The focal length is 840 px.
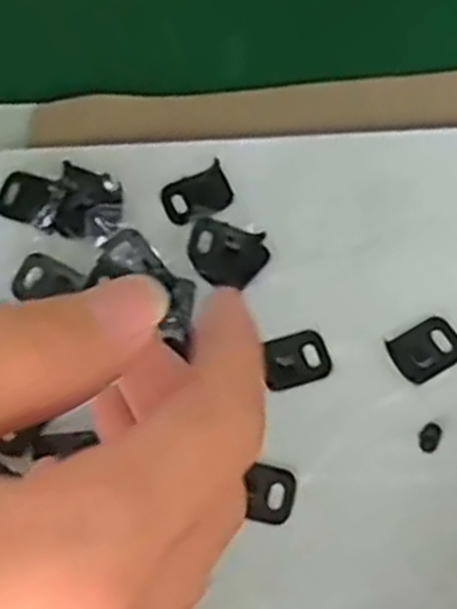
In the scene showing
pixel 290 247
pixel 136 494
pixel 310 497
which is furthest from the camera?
pixel 290 247

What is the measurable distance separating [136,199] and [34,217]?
6.0cm

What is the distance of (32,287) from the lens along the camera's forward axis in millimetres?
464

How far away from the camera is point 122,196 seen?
48.1cm

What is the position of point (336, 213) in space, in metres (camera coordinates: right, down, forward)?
(0.062, -0.053, 0.488)

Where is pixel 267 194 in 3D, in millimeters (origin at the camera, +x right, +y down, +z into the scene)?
(23, -63, 485)

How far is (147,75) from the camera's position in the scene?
1055 mm

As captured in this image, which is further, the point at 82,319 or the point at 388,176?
the point at 388,176

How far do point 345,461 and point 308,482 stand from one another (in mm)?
23

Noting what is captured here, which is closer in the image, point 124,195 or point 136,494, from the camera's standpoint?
point 136,494

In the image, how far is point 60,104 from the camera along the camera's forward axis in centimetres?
53.6

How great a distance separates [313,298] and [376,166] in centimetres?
9.2

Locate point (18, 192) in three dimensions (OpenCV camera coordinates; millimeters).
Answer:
(-122, -65, 490)

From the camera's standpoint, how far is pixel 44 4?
1020mm

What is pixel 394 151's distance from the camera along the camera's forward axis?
0.50m

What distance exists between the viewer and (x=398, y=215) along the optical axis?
1.616 ft

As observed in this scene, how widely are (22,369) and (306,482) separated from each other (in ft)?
1.04

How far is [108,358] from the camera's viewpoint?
14.2cm

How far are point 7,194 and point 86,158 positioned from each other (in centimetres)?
5.1

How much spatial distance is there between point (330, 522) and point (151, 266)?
0.17 m

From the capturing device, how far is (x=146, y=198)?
1.626ft

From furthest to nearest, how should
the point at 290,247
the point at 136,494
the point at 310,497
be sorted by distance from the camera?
the point at 290,247 > the point at 310,497 > the point at 136,494

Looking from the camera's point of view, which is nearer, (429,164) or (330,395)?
(330,395)
